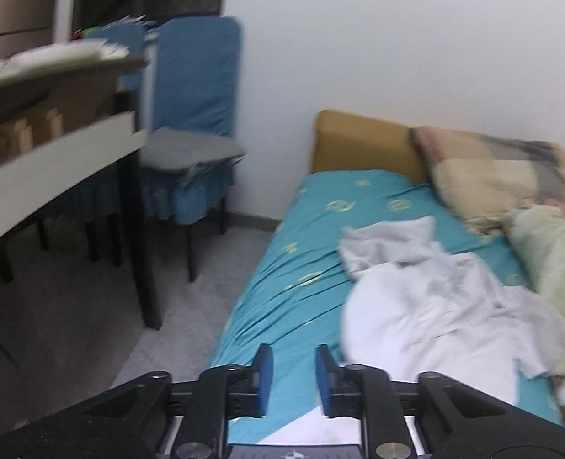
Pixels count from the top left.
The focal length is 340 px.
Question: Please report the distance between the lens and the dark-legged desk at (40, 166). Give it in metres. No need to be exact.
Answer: It's about 0.41 metres away.

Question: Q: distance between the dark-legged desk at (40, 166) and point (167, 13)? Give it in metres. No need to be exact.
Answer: 1.17 metres or so.

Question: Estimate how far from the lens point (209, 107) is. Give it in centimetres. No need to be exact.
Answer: I'd estimate 123 centimetres.

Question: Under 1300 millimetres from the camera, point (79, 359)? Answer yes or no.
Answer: Yes

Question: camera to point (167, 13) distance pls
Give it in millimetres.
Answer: Estimated at 1209 millimetres.

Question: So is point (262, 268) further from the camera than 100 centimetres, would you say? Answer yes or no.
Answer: No

